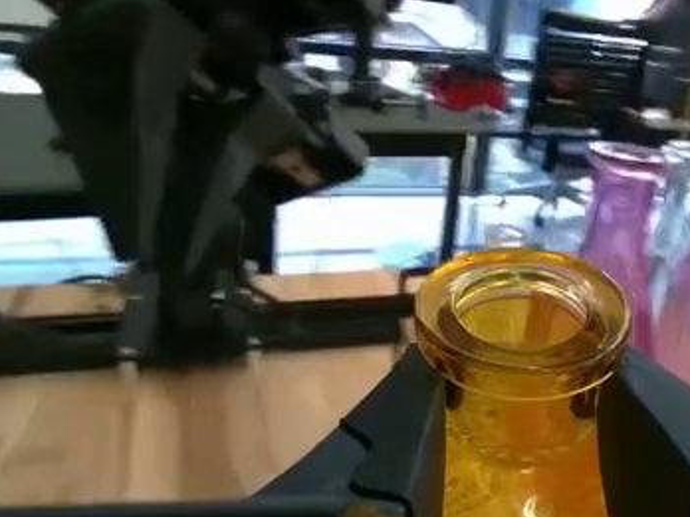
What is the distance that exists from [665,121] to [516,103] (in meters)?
0.615

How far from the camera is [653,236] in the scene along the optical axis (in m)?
0.240

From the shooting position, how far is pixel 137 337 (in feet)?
2.039

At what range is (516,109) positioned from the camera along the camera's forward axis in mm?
2500

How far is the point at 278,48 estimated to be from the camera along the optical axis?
261 millimetres

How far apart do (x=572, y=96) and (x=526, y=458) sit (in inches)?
91.53

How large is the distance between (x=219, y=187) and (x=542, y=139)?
7.152 feet

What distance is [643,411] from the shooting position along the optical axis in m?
0.073

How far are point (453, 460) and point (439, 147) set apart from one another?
100.3 centimetres

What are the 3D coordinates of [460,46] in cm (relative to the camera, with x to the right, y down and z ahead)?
(68.0, -123.3, 368.3)

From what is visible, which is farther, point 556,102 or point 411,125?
point 556,102

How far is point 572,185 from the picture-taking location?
3.306 m

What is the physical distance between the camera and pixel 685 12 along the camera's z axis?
7.855 ft

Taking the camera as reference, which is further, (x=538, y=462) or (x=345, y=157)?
(x=345, y=157)

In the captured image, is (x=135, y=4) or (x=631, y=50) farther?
(x=631, y=50)

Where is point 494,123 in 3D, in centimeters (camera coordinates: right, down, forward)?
(54.9, -49.2, 229.2)

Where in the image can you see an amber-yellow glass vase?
[516, 397]

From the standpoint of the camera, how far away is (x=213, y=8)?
0.243 metres
